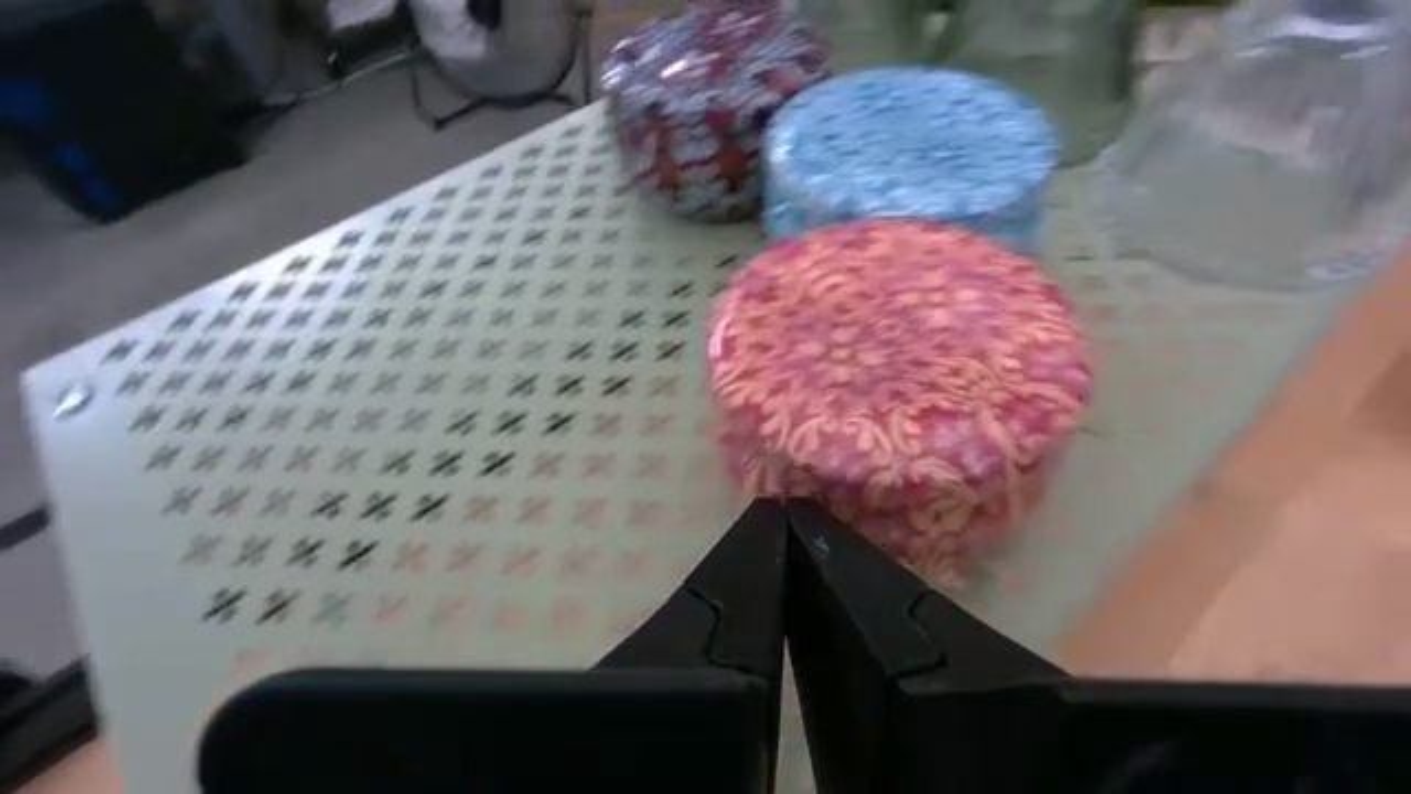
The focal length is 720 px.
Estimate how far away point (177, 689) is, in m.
0.130
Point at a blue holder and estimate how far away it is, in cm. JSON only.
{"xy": [898, 142], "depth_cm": 15.6}
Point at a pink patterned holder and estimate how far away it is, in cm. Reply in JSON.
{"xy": [905, 371], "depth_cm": 11.6}
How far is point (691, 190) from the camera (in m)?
0.189
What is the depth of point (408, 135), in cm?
235.0
